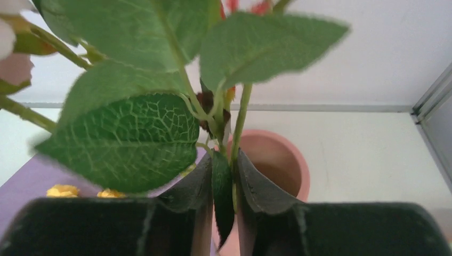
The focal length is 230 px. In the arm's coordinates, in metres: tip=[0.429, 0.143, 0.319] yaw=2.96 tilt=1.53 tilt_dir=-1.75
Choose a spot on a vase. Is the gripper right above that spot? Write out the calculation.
Vase: pixel (276, 158)
Going straight down, the gripper lands at: (225, 154)
Gap right in the picture ≈ 0.042 m
Gap up in the picture ≈ 0.029 m
Picture right, in the arm's axes = (cos(yaw), sin(yaw)) = (cos(2.96), sin(2.96)) = (-0.984, 0.181)
Picture up, in the arm's axes = (-sin(yaw), cos(yaw)) = (-0.181, -0.984)
Move = gap right · picture right + gap up · picture up = 0.042 · (-0.984, 0.181) + 0.029 · (-0.181, -0.984) = (-0.047, -0.021) m
Target = tip + move = (0.429, 0.143) + (-0.047, -0.021) = (0.382, 0.122) m
Length of the move = √((-0.047)² + (-0.021)²) = 0.051 m
Lined up (within 0.02 m)? 0.051 ≥ 0.02, so no
